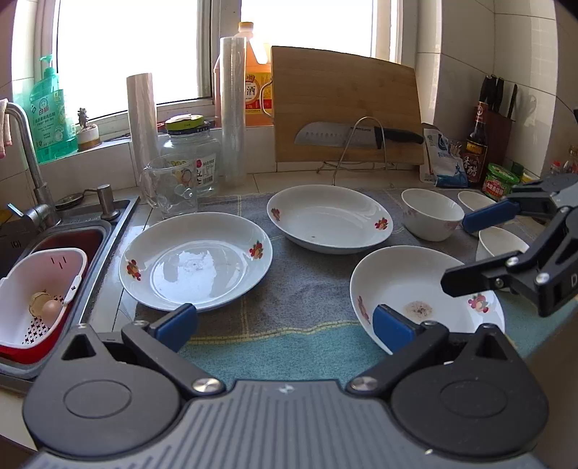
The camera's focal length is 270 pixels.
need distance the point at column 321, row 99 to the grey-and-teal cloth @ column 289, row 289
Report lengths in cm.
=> 38.7
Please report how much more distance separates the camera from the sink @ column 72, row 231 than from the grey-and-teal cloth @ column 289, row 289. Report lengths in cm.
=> 10.6
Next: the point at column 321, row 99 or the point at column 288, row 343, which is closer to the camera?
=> point at column 288, row 343
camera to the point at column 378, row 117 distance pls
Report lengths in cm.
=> 50.6
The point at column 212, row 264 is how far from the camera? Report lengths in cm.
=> 30.7
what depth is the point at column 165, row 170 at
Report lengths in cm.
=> 33.7
